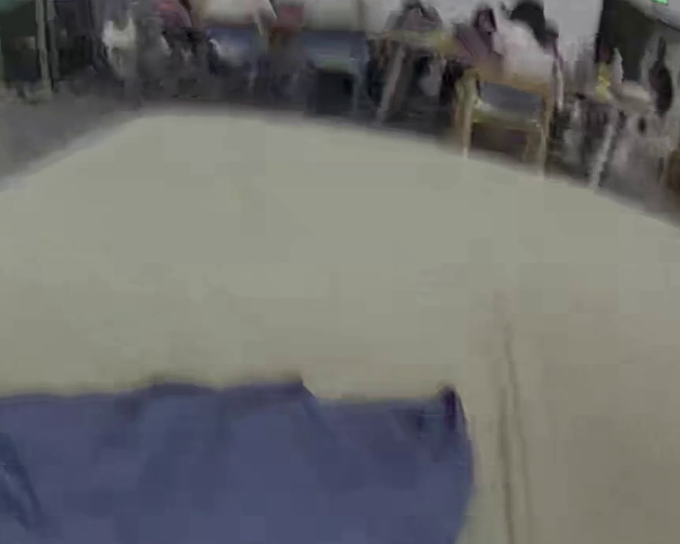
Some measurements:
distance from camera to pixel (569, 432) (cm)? Pixel (569, 432) lies at roughly 39.9 cm from the camera.
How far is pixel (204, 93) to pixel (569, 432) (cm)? Pixel (569, 432) lies at a distance from pixel (204, 93) of about 393.5 cm.
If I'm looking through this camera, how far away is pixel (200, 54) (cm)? The camera sees pixel (200, 54) at a depth of 336.5 cm.
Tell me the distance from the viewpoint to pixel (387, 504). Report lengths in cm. Looking through the camera, pixel (387, 504) is about 30.6 cm away.
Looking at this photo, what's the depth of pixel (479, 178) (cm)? From the lens, pixel (479, 178) is about 104.1 cm away.
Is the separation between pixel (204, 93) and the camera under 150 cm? no
